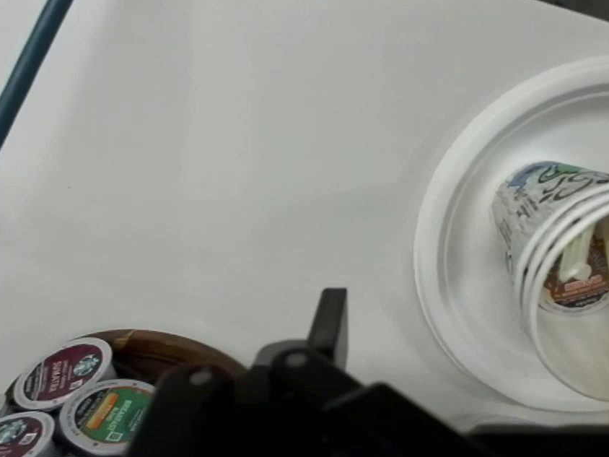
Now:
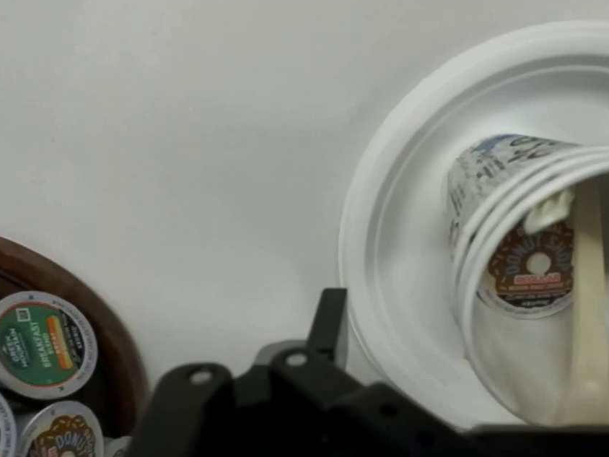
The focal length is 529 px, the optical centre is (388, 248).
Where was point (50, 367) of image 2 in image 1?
hidden
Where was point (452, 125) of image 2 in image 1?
[487, 166]
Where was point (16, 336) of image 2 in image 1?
hidden
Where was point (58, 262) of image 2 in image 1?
[201, 340]
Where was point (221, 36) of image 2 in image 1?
[291, 141]
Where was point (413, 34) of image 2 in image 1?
[439, 102]
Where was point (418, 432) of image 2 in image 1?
on the gripper
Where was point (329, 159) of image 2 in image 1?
[393, 214]
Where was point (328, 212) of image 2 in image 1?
[401, 256]
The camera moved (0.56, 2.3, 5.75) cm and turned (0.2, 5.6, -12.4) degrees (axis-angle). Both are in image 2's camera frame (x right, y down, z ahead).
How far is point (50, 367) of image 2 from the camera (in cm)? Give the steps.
Match in image 1: hidden, so can't triangulate
Depth ≈ 22.9 cm
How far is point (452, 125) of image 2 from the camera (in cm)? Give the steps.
Match in image 1: (487, 166)
Lens distortion: small
With the camera's turn undone = (487, 166) rotated by (-0.2, -5.6, 12.4) degrees = (449, 186)
Shift in y = 186 - 125 = 61 px
Pixels from centre = 186 - 248 = -62 px
Depth = (focal length * move down - pixels from centre * move ahead) / shift = (529 * 2.3 - (-62) * 5.75) / 61 = (1216.7 - (-356.5)) / 61 = 1573.2 / 61 = 25.8 cm
